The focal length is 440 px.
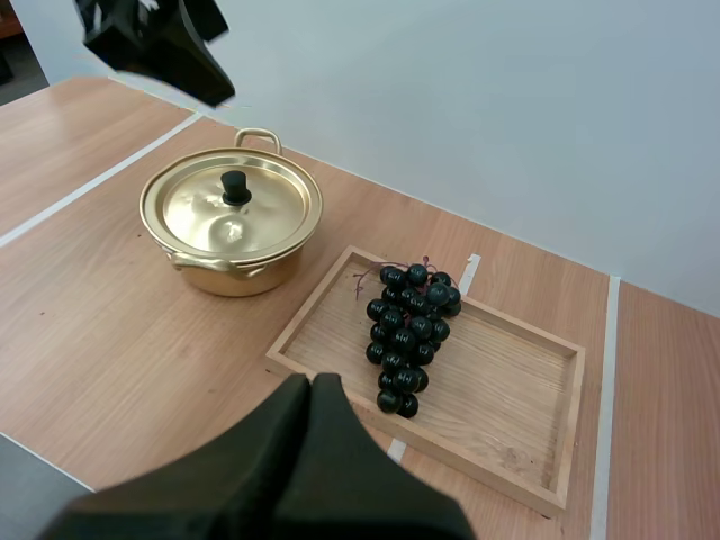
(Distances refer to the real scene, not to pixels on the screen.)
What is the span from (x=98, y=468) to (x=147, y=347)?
0.345ft

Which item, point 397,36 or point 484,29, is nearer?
point 484,29

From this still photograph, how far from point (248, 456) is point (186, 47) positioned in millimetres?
268

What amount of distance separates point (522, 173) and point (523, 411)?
264mm

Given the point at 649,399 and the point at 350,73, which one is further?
the point at 350,73

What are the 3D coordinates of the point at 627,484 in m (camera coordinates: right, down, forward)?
(0.219, 0.176, 0.360)

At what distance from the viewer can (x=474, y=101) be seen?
465mm

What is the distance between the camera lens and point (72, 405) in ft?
1.136

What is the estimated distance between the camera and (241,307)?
430 mm

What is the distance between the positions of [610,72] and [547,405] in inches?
12.14

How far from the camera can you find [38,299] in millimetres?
406

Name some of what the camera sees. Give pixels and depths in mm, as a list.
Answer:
- pot (231, 263): 368 mm
- tray (507, 384): 401 mm

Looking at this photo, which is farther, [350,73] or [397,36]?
[350,73]

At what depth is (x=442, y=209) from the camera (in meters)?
0.571

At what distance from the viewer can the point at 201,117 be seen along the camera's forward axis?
25.35 inches

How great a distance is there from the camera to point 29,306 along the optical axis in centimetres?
40.1

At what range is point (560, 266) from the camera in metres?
0.529

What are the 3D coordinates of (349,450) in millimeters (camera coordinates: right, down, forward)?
(-3, 30, 74)
